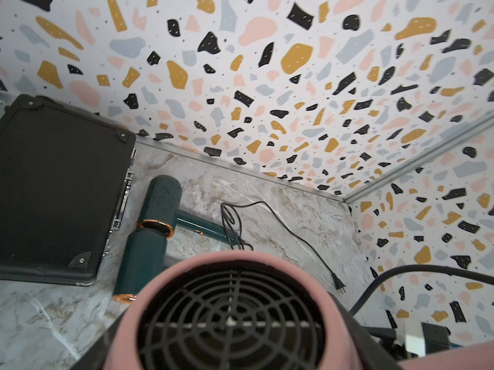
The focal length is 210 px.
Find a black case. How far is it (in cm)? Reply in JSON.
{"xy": [23, 213], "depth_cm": 31.8}
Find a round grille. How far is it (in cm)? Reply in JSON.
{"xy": [232, 316], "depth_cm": 7.1}
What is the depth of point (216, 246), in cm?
52.7
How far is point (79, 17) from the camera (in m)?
0.359
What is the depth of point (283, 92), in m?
0.519
